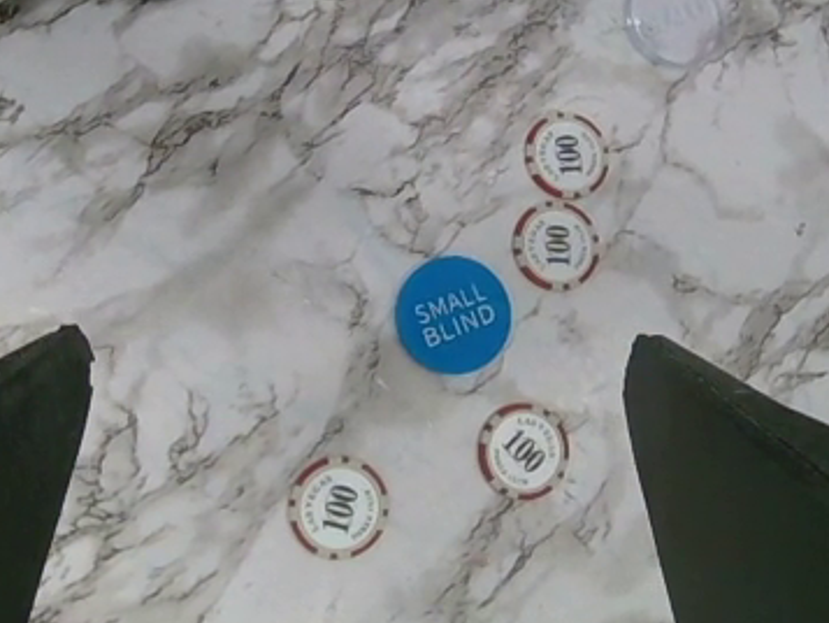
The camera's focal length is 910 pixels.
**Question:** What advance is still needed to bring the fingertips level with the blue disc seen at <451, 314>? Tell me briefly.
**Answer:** Around 143 mm to go.

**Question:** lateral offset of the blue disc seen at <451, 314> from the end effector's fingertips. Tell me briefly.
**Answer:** About 31 mm to the right, I think.

